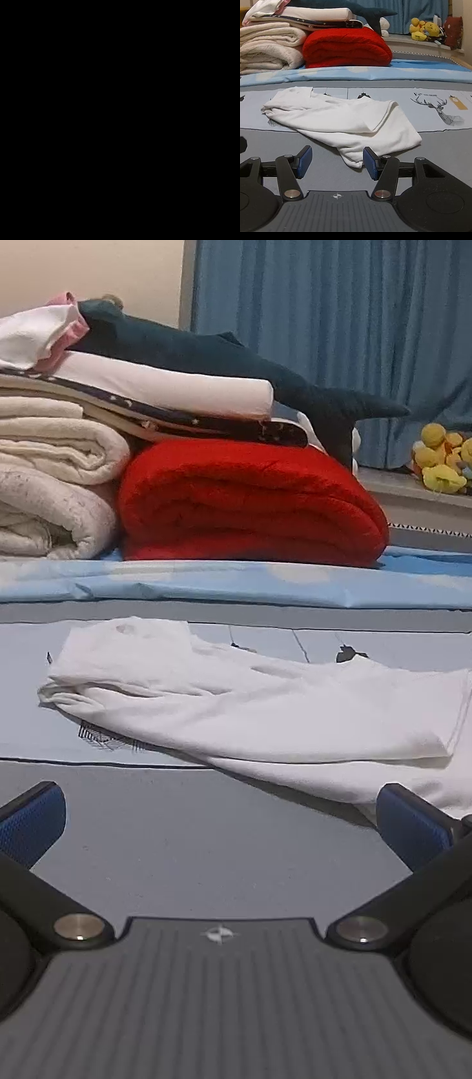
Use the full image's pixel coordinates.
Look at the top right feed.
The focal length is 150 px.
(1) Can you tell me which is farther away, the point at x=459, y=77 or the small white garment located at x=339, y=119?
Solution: The point at x=459, y=77.
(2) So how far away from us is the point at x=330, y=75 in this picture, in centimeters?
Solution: 80.7 centimeters.
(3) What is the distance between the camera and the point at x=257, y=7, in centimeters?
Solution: 78.4 centimeters.
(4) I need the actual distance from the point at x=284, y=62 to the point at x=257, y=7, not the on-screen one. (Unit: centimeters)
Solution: 58.2 centimeters.
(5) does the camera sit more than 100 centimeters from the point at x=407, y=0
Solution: Yes.
